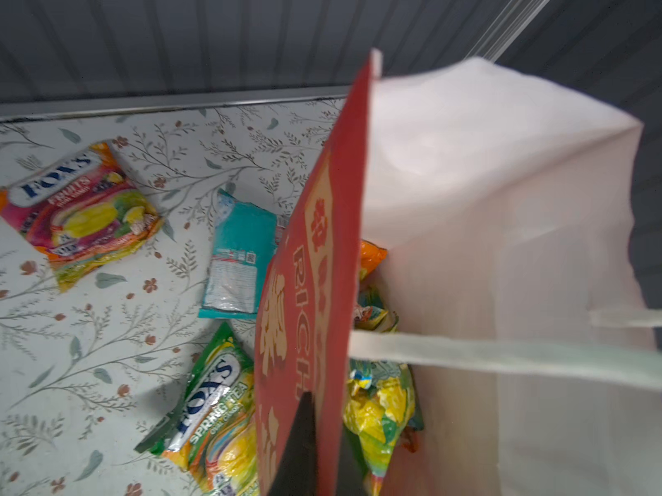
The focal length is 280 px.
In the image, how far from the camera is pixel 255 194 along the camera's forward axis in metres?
0.41

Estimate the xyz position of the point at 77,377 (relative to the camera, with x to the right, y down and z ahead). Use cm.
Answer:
(-27.4, 13.0, 28.4)

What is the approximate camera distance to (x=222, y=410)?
288mm

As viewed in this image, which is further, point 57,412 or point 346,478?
point 57,412

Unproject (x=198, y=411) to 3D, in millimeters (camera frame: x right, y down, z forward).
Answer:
(-136, 156, 277)

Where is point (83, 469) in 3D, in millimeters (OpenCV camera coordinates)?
(-250, 210, 266)

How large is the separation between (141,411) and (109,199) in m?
0.23

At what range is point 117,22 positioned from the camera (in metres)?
0.32

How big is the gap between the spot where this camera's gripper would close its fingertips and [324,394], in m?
0.02

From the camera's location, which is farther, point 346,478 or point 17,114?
point 17,114

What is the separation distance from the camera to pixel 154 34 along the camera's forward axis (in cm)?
34.5

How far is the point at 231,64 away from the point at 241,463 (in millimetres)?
494

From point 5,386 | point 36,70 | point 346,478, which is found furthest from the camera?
point 36,70

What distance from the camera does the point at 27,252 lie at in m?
0.30

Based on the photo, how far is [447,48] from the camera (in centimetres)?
55.0

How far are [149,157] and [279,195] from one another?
0.18 meters

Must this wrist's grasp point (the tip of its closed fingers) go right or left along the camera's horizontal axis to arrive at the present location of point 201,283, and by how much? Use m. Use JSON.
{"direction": "left", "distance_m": 0.162}

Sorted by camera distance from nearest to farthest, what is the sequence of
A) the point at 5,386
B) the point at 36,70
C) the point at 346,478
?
the point at 346,478 → the point at 5,386 → the point at 36,70

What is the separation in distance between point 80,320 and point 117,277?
0.06 m

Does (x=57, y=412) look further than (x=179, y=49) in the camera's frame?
No

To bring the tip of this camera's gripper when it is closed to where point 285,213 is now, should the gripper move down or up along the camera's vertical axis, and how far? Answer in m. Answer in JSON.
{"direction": "up", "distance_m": 0.099}

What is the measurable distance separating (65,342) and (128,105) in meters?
0.30

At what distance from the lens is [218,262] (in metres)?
0.33

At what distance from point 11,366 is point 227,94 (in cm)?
42.3

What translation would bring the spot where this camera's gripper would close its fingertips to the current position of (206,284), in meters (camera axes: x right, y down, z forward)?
(-0.144, -0.009, 0.229)

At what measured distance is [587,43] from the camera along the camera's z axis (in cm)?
45.3

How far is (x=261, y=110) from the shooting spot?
0.45 metres
